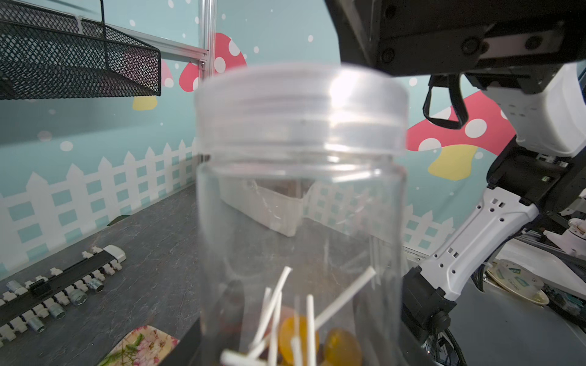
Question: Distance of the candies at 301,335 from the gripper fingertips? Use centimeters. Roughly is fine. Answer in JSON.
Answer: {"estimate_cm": 5}

